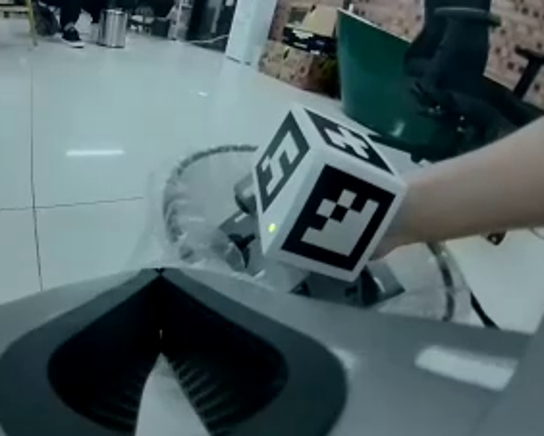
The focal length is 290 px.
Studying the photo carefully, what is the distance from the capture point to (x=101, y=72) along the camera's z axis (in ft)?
3.913

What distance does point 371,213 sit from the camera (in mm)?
175

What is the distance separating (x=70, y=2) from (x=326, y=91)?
2.265 m

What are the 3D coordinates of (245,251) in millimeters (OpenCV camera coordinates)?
(-20, 27, 242)

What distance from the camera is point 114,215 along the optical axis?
0.511m

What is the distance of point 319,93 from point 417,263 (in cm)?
200.0

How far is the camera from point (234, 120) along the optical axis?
1179 mm

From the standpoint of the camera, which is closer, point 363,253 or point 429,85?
point 363,253

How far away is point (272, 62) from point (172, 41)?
58.80 inches

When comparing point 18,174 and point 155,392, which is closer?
point 155,392

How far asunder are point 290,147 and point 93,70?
1517mm

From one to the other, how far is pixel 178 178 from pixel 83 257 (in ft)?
1.013

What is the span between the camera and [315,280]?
0.659 feet

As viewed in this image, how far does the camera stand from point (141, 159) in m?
0.695

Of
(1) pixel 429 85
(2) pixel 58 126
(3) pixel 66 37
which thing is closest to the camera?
(2) pixel 58 126

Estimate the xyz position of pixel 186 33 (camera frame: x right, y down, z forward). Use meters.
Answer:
(-1.030, -2.465, 3.286)

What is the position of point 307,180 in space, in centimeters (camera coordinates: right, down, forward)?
(1.9, -1.9, 15.9)

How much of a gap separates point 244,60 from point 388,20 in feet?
4.648

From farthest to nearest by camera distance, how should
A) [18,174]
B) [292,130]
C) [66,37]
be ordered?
1. [66,37]
2. [18,174]
3. [292,130]

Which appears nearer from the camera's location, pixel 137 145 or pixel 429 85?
pixel 137 145

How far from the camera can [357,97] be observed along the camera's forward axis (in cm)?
183.7

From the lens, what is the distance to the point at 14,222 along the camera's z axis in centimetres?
38.3

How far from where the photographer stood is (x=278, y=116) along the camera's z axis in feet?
4.718
